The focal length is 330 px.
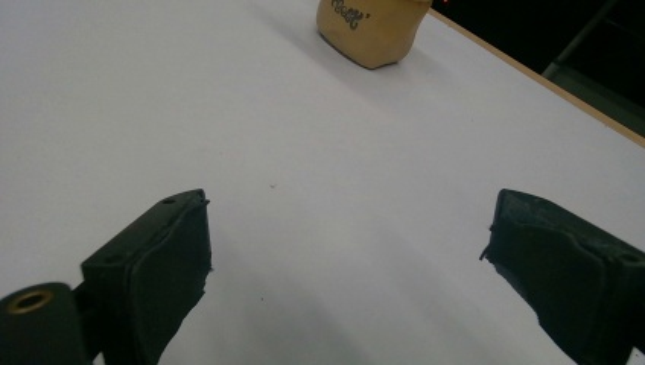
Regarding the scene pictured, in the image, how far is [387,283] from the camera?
0.145m

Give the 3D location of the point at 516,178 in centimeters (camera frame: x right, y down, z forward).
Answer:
(13.3, -0.3, 22.5)

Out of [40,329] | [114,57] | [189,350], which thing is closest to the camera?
[40,329]

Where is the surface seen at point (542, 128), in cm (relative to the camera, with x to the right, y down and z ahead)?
(19.2, -4.7, 28.6)

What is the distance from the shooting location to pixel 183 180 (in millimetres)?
152

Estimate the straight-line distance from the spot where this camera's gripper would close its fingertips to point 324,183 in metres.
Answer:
0.063

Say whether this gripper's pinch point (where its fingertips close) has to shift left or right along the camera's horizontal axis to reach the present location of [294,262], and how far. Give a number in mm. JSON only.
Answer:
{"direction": "left", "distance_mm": 20}

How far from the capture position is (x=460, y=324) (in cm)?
14.1

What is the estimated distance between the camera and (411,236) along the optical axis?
0.167 metres

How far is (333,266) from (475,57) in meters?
0.323

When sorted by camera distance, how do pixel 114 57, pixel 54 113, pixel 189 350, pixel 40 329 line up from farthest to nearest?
pixel 114 57, pixel 54 113, pixel 189 350, pixel 40 329

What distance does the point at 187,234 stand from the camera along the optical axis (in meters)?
0.079

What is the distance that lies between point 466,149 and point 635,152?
0.203 meters

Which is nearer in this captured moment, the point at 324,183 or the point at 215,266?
the point at 215,266

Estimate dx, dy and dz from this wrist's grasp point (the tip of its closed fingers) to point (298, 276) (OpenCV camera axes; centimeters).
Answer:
(-1.8, 3.2, 2.5)

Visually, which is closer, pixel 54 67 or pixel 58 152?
pixel 58 152

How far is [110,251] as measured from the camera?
0.204 ft

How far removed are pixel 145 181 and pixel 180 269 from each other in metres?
0.087

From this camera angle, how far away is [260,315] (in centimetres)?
12.3

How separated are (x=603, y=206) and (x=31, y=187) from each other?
1.084ft

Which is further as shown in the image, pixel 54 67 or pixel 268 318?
pixel 54 67

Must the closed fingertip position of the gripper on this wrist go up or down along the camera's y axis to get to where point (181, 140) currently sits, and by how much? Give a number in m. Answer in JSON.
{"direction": "up", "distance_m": 0.028}

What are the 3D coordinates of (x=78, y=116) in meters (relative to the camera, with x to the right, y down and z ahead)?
(-0.119, -0.032, 0.160)

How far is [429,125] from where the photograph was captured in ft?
0.791

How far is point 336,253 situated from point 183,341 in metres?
0.069

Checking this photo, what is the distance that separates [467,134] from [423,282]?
14.1 centimetres

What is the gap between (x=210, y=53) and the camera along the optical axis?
0.742 ft
